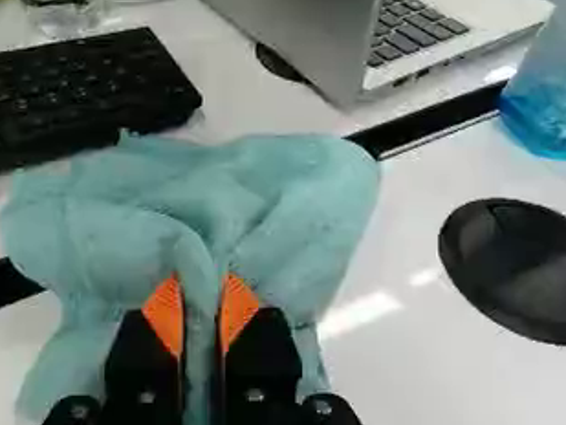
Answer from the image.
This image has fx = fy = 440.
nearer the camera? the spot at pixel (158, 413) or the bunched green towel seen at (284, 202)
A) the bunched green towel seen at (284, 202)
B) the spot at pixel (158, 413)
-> B
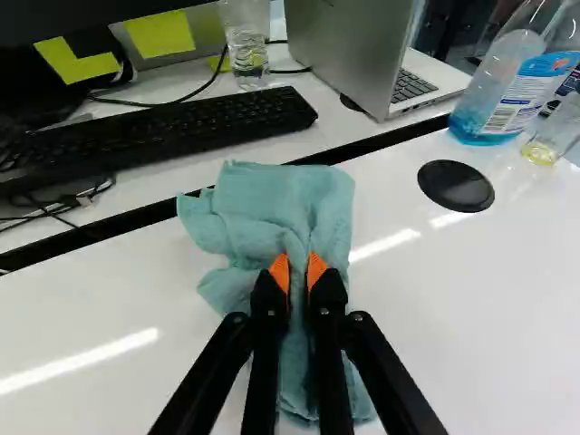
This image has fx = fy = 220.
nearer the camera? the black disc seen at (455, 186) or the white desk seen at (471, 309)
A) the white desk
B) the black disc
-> A
